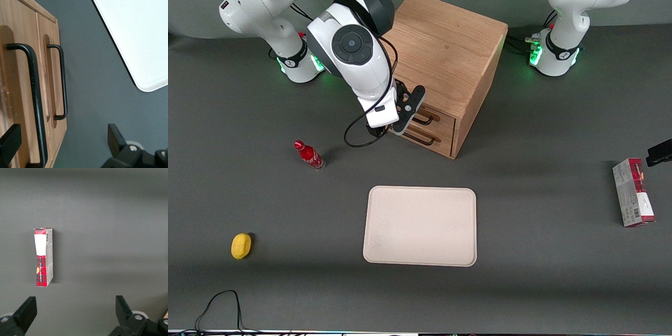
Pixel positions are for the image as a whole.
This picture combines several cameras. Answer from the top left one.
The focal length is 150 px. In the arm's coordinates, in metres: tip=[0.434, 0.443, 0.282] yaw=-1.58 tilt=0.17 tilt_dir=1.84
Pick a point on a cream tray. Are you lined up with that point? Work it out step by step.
Cream tray: pixel (147, 33)
Spot straight below the gripper: (85, 76)
Gap right in the picture ≈ 0.169 m
Gap up in the picture ≈ 0.121 m
Picture right, in the arm's axes = (cos(yaw), sin(yaw)) = (cos(-1.58), sin(-1.58)) = (-0.009, -1.000)
Picture up, in the arm's axes = (-sin(yaw), cos(yaw)) = (1.000, -0.009)
Move = gap right × picture right + gap up × picture up = 0.169 × (-0.009, -1.000) + 0.121 × (1.000, -0.009) = (0.119, -0.170) m
New position = tip + move = (0.434, 0.443) + (0.119, -0.170) = (0.553, 0.273) m
Distance to move = √(0.119² + (-0.170)²) = 0.208 m
Lined up (within 0.02 m)? 0.208 ≥ 0.02, so no
